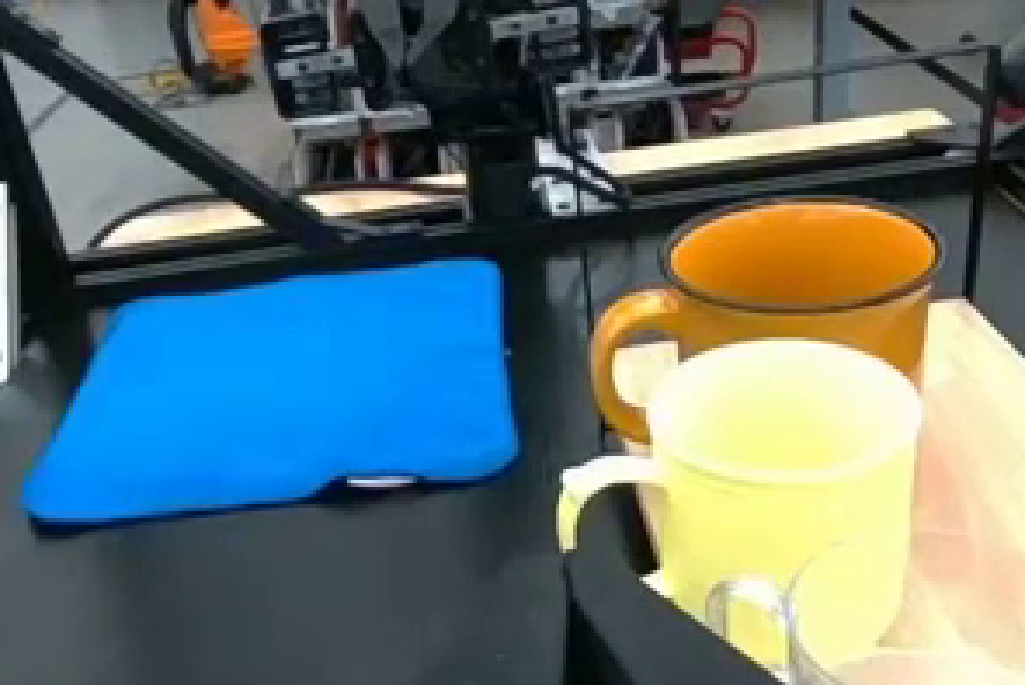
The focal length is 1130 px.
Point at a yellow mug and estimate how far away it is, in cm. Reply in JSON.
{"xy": [783, 415], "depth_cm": 38.9}
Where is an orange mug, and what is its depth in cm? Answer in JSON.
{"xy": [783, 266], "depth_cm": 48.4}
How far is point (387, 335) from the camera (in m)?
0.730
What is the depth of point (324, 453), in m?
0.622
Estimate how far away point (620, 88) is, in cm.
233.4
